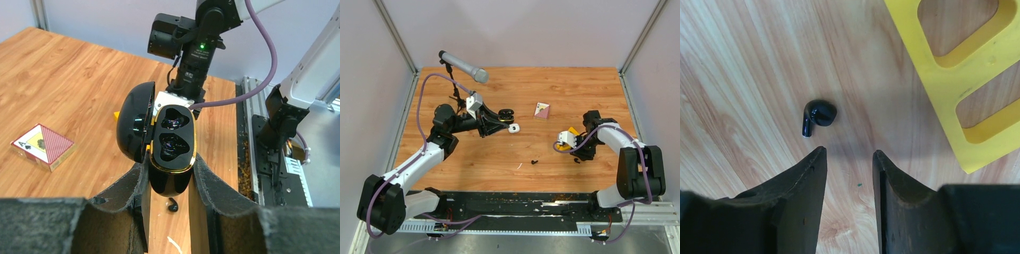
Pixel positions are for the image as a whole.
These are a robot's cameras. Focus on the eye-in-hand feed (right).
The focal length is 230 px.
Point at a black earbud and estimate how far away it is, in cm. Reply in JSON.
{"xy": [819, 115], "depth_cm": 13.4}
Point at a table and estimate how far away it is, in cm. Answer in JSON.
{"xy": [714, 79], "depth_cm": 13.0}
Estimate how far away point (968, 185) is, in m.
0.035
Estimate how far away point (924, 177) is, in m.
0.177
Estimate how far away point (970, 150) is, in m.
0.138
